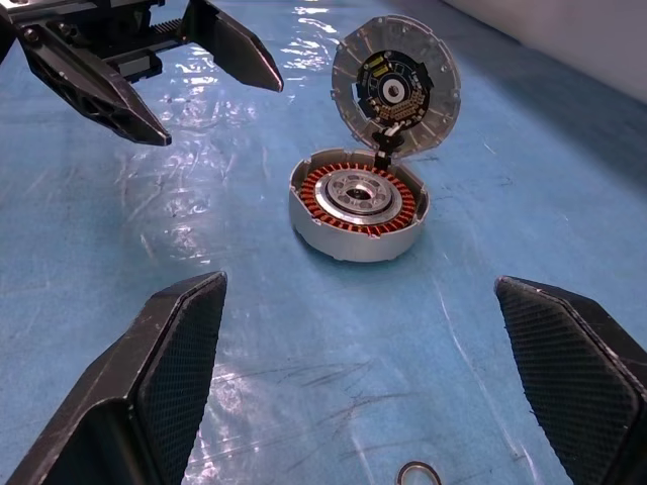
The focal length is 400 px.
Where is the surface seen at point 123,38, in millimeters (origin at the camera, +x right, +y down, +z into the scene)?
(-99, -105, 200)

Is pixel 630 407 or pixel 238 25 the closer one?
pixel 630 407

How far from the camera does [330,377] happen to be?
20.5 cm

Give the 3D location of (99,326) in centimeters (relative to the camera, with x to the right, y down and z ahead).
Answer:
(-12.1, 4.5, 21.9)

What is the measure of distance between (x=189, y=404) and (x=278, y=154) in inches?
11.73

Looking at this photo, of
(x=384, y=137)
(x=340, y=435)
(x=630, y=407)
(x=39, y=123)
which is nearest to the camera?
(x=630, y=407)

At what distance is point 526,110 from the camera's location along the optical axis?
458 millimetres

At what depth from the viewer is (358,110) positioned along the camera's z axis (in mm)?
286

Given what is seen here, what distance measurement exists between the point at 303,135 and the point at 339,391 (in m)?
0.25

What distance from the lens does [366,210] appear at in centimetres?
25.6

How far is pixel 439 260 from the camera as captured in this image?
276 millimetres

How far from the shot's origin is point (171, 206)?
29.1 cm

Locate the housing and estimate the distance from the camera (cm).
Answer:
[356, 204], 25.9 cm

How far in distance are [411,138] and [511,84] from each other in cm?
32.6

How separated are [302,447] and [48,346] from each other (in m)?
0.14

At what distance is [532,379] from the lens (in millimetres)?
88

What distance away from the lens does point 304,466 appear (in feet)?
0.57

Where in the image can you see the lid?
[396,86]

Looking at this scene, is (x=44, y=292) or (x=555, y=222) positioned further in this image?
(x=555, y=222)
